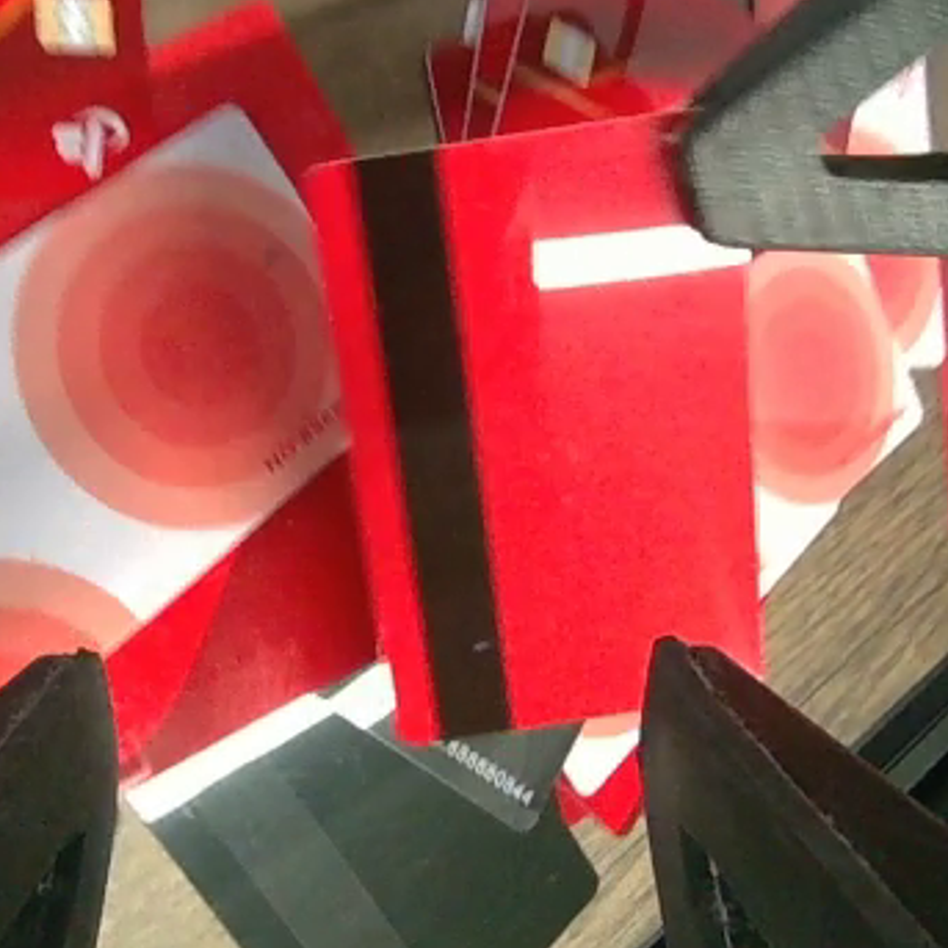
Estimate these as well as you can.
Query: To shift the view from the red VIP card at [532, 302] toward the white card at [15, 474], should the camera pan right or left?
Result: left
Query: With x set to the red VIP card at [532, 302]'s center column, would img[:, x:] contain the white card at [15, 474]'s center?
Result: no
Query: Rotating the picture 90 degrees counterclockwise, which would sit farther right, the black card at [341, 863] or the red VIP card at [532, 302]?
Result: the black card
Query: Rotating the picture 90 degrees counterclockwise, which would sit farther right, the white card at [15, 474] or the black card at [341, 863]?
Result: the black card
